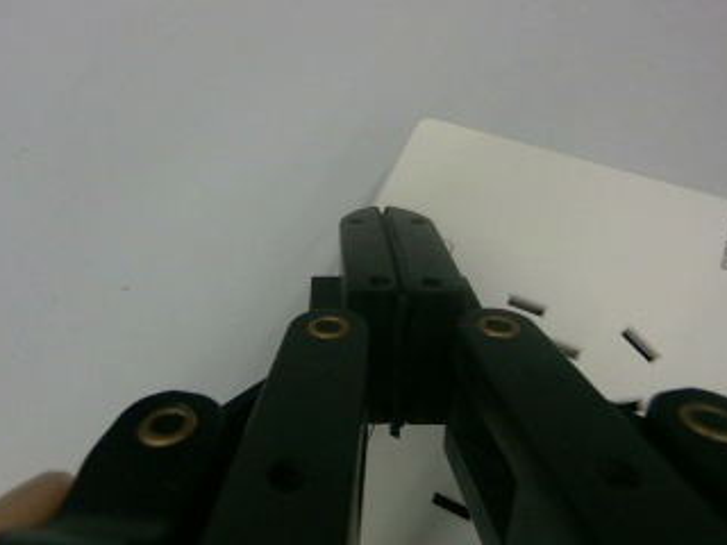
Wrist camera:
The point at (596,239) is how far from the camera (centimeters)? Use a full sentence.
The point at (596,239) appears at a camera distance of 11.6 centimeters.
Which of the two, the spot at (541,437) or the spot at (405,443), is further from the camera? Use a full sentence.
When the spot at (541,437) and the spot at (405,443) are compared by camera distance, the farther is the spot at (405,443).
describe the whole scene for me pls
The view looks past a black gripper with brass-coloured rings at its joints. Behind it is a plain pale grey surface, with a white board with rounded corners on the right carrying several short dark bars. Something skin-toned and blurry pokes in at the lower left edge.
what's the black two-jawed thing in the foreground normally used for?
Gripping and picking up objects.
Could you figure out which of the spot at (339,78) and the spot at (237,371) is farther away? Use a full sentence.
As for the spot at (339,78) and the spot at (237,371), the farther away is the spot at (339,78).
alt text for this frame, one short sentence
A black robot gripper over a white board with small dark marks on a pale surface.
What's the depth of the spot at (387,284) in this frame (centimeters)? Use a full sentence.
The picture puts the spot at (387,284) at a depth of 8.8 centimeters.
